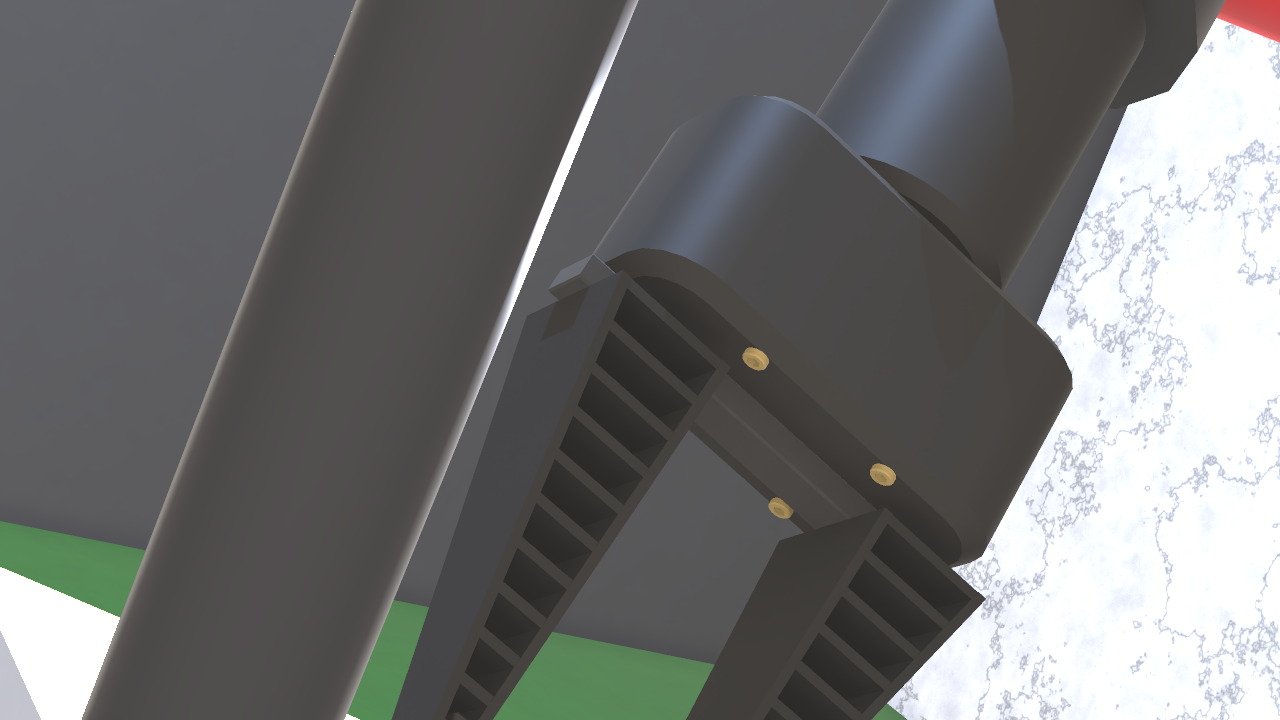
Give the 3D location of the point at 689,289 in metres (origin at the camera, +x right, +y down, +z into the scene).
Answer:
(0.009, -0.013, 0.570)

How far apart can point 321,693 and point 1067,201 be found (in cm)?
374.2

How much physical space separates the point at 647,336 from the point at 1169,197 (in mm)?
3934

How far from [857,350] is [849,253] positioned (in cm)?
1.9

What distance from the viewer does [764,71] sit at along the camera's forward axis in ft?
13.83

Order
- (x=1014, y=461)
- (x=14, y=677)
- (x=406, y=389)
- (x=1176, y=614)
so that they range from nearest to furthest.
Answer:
(x=1014, y=461)
(x=406, y=389)
(x=14, y=677)
(x=1176, y=614)

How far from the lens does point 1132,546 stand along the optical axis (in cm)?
433.6

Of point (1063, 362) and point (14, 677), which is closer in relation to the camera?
point (1063, 362)

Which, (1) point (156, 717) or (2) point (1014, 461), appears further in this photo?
(1) point (156, 717)

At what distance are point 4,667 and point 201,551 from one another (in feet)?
1.20

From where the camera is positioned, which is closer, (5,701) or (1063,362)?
(1063,362)

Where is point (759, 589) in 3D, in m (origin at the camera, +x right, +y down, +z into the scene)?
(0.023, 0.045, 0.603)

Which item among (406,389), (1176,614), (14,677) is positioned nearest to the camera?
(406,389)

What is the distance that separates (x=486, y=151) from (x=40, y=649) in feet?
2.26

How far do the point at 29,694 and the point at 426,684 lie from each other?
2.169 feet

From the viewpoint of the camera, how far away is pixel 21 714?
1.17 m

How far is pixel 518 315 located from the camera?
13.656 ft

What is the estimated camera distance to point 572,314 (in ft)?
1.88

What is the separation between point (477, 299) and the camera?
0.86 meters

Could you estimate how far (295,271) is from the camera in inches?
33.57

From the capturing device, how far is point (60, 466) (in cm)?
391.4

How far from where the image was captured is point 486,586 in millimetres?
543

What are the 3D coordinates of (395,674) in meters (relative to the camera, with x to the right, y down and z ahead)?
(-0.308, 0.396, 3.911)
